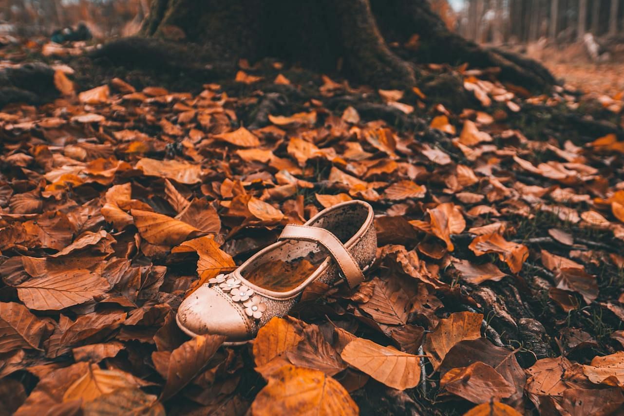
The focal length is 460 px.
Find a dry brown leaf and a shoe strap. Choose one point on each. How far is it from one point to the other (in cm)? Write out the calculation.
Dry brown leaf: at (302, 394), depth ~ 24.0 cm
Shoe strap: at (330, 248), depth ~ 32.4 cm
Gap in the image plane ~ 6.2 cm
Depth gap = 32.4 - 24.0 = 8.4 cm
Straight-line distance = sqrt(gap in the image plane**2 + depth gap**2) = sqrt(6.2**2 + 8.4**2) = 10.4 cm
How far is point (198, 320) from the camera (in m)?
0.278
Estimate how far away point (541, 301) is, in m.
0.361
